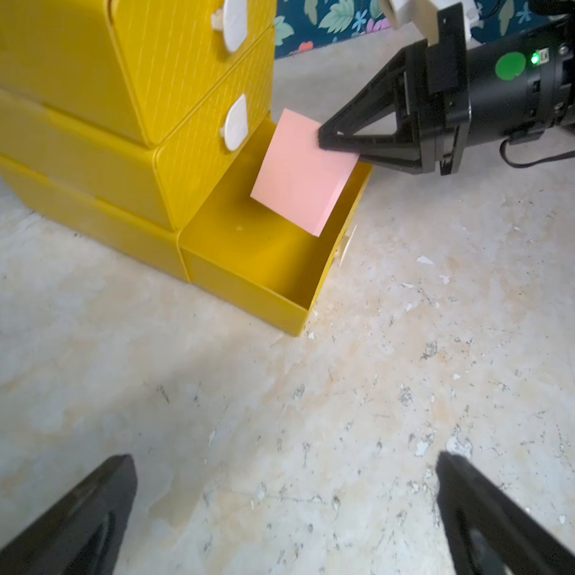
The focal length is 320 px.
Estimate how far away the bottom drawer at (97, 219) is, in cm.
30.4
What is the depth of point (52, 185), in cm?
27.1
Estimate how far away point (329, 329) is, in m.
0.323
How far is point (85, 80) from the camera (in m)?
0.168
